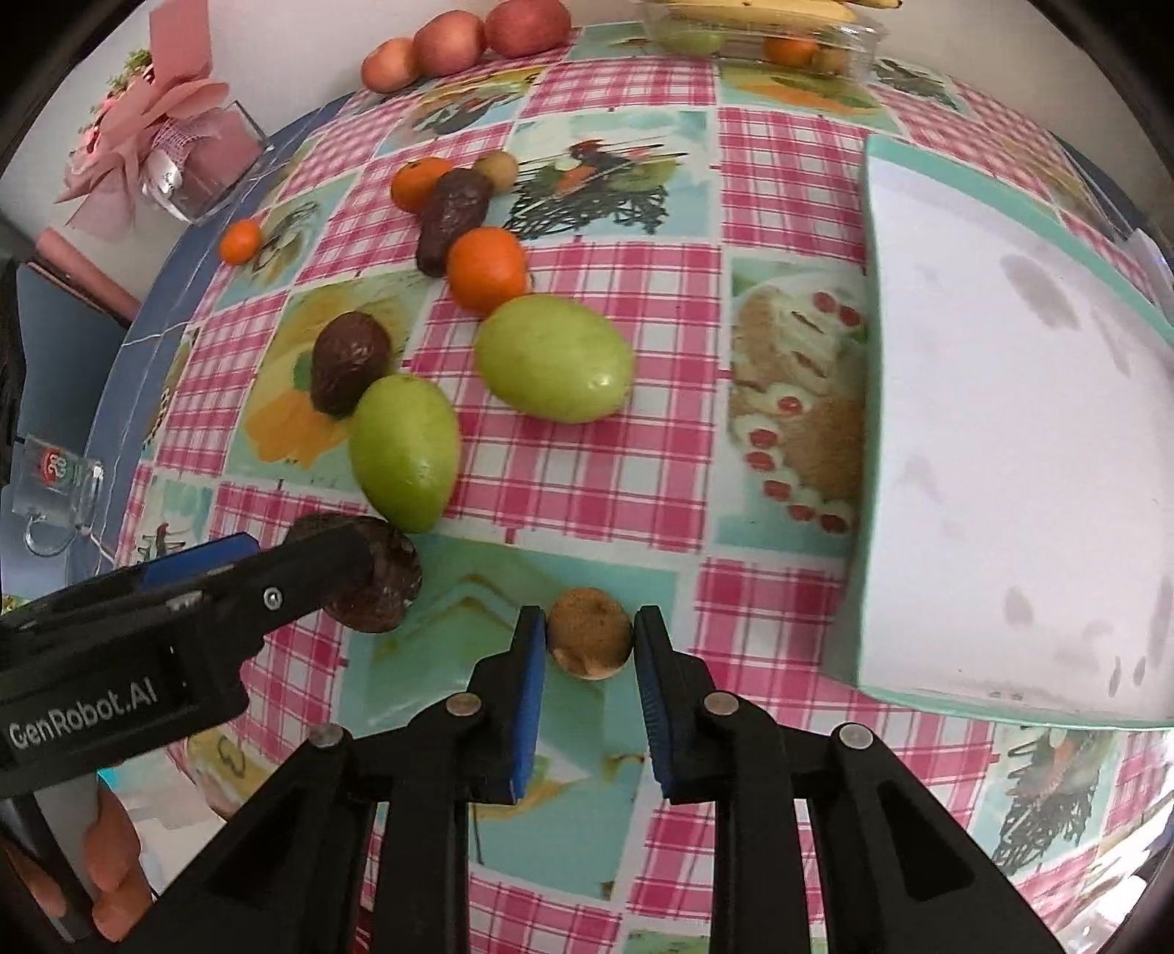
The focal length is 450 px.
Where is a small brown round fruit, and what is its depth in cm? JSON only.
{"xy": [588, 627], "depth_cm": 11.6}
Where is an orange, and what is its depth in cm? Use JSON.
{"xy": [486, 260], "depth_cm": 14.2}
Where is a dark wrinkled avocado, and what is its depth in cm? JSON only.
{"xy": [352, 349], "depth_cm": 15.3}
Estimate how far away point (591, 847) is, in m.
0.11
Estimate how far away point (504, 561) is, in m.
0.15
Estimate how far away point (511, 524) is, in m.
0.15
